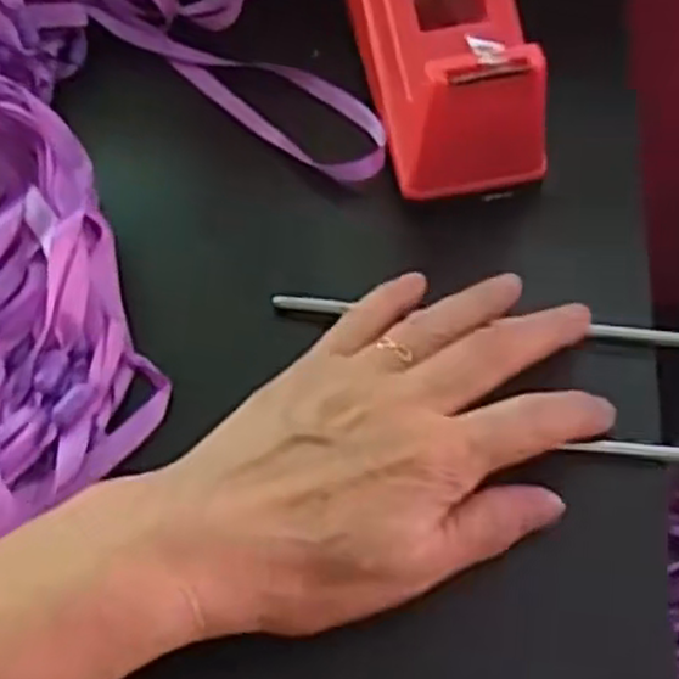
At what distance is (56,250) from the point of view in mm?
334

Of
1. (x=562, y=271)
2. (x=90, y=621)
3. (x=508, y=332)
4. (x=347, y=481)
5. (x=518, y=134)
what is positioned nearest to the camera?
(x=90, y=621)

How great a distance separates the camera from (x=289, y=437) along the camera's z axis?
11.66 inches

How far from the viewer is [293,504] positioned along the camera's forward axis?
28.0 cm

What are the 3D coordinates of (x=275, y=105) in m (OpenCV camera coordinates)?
(-0.035, -0.127, 0.507)

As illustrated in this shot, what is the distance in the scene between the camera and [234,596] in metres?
0.274

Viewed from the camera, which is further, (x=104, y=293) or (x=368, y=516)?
(x=104, y=293)

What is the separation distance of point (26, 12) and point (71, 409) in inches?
7.55

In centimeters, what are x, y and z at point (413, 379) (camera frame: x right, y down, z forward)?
(2.4, 1.3, 31.0)

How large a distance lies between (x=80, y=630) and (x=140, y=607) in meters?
0.017

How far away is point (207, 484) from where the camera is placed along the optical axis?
281mm

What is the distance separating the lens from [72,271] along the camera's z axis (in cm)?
33.8

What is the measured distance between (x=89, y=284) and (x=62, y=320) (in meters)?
0.018

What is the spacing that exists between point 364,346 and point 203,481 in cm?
7.8

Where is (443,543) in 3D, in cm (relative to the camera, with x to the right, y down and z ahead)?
(3.2, 6.3, 29.3)

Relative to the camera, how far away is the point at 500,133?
360 mm

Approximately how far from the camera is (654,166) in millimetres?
563

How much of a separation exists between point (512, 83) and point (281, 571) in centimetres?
19.3

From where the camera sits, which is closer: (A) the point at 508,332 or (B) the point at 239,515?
(B) the point at 239,515

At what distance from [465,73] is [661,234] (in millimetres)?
272

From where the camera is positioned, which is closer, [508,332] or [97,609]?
[97,609]

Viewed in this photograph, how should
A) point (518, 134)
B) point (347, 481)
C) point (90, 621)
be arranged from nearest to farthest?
point (90, 621) → point (347, 481) → point (518, 134)

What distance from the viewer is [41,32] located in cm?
42.0
